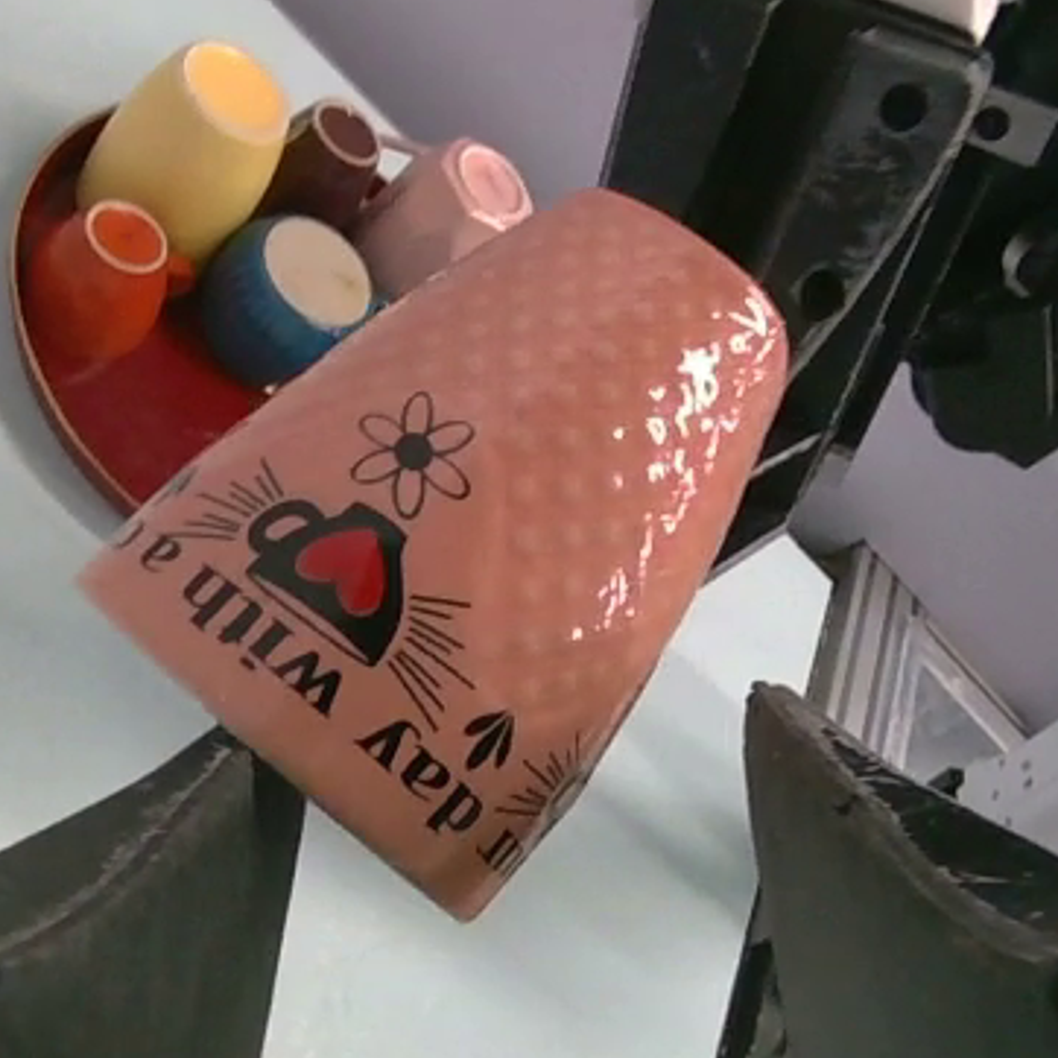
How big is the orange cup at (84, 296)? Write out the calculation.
Real size ≈ 7.6 cm
Edges: (42, 339), (156, 226)
Size in the image = √((156 - 42)² + (339 - 226)²) = 161 px
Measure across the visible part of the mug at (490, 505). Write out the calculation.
Real size ≈ 5.6 cm
Edges: (324, 361), (659, 652)
Size in the image = √((659 - 324)² + (652 - 361)²) = 444 px
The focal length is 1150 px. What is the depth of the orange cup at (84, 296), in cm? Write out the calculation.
Depth = focal length · real size / size in the image = 1150 · 7.6 / 161 = 54.3 cm
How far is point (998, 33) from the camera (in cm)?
25.2
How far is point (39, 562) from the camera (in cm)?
49.8
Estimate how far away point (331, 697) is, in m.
0.12
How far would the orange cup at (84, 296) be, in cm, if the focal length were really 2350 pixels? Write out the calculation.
Depth = focal length · real size / size in the image = 2350 · 7.6 / 161 = 110.9 cm
